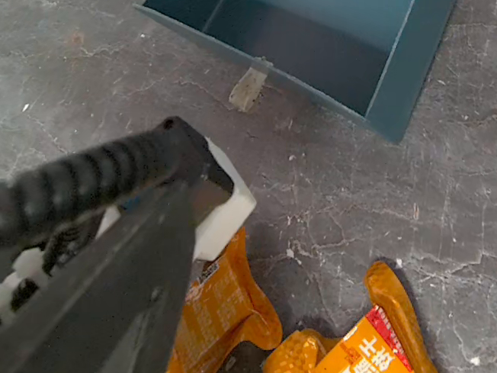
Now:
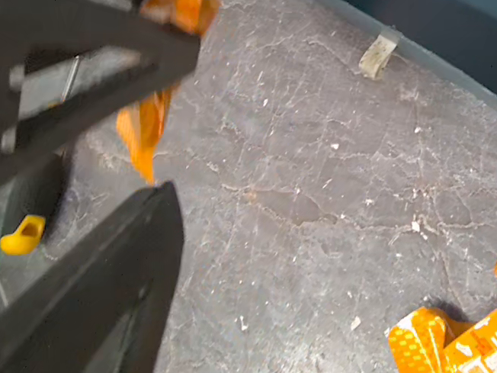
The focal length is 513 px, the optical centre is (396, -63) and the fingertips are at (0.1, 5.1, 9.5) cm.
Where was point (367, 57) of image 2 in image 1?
[237, 91]
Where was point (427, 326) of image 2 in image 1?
[302, 349]
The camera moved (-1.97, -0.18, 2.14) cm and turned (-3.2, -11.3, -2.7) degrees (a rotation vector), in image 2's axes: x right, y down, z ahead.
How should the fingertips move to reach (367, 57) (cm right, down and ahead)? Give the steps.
Same point in image 1: (237, 91)
Lens distortion: small
With the camera's turn undone = (237, 91) rotated by (3.2, 11.3, 2.7) degrees = (338, 50)
Disparity in x = 338 - 367 = -29 px
Pixels from centre = 338 - 396 = -58 px
Depth = (focal length * move right - pixels from centre * move ahead) / disparity = (513 * (-1.97) - (-58) * 2.14) / (-29) = (-1010.61 - (-124.12)) / (-29) = -886.49 / (-29) = 30.6 cm
Right of the camera ≈ -1.8 cm
Down from the camera ≈ 6.7 cm
From the fingertips = (right, down, depth) - fingertips = (-1.8, 6.7, 30.6) - (0.1, 5.1, 9.5) = (-1.9, 1.6, 21.1) cm
Between the fingers? no
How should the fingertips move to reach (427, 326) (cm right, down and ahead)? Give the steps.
Same point in image 1: (302, 349)
Lens distortion: small
With the camera's turn undone = (302, 349) rotated by (3.2, 11.3, 2.7) degrees = (388, 294)
Disparity in x = 388 - 427 = -39 px
Pixels from centre = 388 - 396 = -8 px
Depth = (focal length * move right - pixels from centre * move ahead) / disparity = (513 * (-1.97) - (-8) * 2.14) / (-39) = (-1010.61 - (-17.12)) / (-39) = -993.49 / (-39) = 25.5 cm
Right of the camera ≈ 1.5 cm
Down from the camera ≈ 18.0 cm
From the fingertips = (right, down, depth) - fingertips = (1.5, 18.0, 25.5) - (0.1, 5.1, 9.5) = (1.4, 12.9, 16.0) cm
Between the fingers? no
